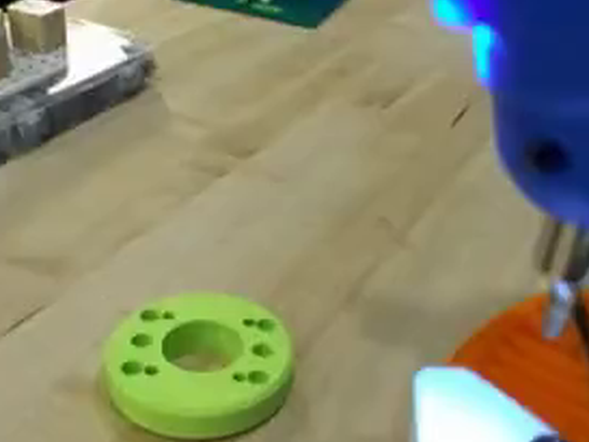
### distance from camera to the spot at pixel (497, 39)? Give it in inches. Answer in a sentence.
From where the picture was taken, the spot at pixel (497, 39) is about 3.7 in away.

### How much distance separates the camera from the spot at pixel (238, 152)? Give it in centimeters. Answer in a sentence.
From where the picture was taken, the spot at pixel (238, 152) is about 58.9 cm away.

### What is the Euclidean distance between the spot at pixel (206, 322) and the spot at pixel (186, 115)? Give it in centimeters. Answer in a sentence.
The 3D distance between the spot at pixel (206, 322) and the spot at pixel (186, 115) comes to 27.3 cm.

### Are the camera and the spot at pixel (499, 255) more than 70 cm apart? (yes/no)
no

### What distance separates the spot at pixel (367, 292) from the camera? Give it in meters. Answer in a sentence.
The camera is separated from the spot at pixel (367, 292) by 0.455 m.

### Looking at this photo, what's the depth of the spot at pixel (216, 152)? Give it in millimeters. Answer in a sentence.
Measured from the camera, the spot at pixel (216, 152) is 586 mm away.

